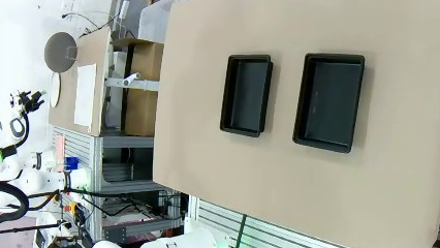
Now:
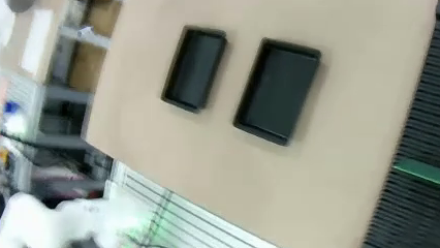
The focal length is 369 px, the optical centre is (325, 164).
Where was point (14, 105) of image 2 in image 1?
[75, 160]
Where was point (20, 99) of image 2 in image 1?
[79, 153]
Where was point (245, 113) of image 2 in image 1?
[303, 128]
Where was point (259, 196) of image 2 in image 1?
[331, 205]
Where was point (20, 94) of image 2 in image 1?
[78, 149]
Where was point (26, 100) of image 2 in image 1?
[85, 154]
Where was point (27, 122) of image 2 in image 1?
[90, 174]
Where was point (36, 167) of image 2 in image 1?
[106, 216]
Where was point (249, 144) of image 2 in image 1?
[313, 157]
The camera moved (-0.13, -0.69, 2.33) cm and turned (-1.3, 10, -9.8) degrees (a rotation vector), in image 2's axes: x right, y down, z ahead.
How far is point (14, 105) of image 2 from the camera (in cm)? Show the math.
Same point in image 1: (75, 160)
Lens distortion: too large to triangulate
Estimated depth ~ 158.8 cm
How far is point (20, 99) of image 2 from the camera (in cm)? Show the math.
Same point in image 1: (79, 153)
Lens distortion: too large to triangulate
Estimated depth ~ 157.7 cm
